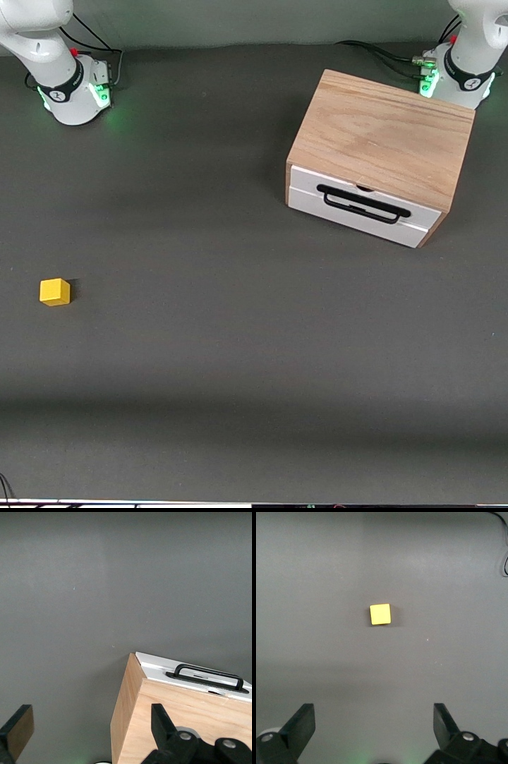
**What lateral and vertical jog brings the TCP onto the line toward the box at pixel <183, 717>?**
right by 0.18 m / down by 0.13 m

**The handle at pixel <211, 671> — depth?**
about 0.48 m

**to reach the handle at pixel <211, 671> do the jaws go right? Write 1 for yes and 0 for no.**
1

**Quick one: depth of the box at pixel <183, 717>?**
about 0.44 m

